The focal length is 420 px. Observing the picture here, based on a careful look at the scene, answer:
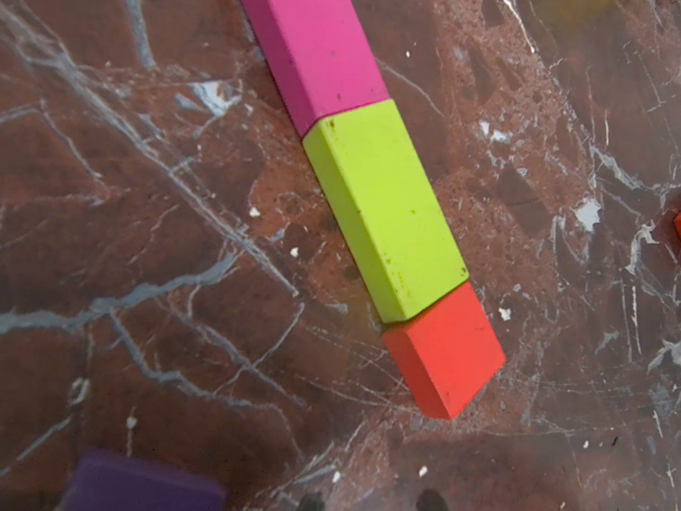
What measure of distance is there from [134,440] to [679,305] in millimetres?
265

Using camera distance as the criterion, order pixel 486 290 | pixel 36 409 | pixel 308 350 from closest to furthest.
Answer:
pixel 36 409 < pixel 308 350 < pixel 486 290

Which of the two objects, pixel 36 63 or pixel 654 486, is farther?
pixel 654 486

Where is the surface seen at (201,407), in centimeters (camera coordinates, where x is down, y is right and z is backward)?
(3.6, -3.4, -10.7)

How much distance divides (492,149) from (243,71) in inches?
4.04

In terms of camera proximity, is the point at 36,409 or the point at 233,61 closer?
the point at 36,409

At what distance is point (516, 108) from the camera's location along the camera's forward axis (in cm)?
18.6

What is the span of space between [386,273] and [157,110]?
0.074 m

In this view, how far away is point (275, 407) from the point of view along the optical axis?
0.115 m

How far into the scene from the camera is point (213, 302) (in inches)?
4.47

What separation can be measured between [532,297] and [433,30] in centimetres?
10.9

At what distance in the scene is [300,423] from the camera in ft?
0.383

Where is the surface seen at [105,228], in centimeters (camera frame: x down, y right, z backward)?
(-0.6, -5.6, -10.6)

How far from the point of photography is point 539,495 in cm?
15.0

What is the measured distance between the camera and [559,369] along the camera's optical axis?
16.7 centimetres

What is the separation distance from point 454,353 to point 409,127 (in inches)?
3.09

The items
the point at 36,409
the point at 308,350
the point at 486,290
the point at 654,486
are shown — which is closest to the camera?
the point at 36,409

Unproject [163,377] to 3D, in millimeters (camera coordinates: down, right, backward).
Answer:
(28, -43, -105)

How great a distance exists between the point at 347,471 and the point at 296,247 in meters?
0.063

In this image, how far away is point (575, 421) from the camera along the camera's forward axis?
165mm

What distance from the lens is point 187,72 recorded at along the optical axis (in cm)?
12.3

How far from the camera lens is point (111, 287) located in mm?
104
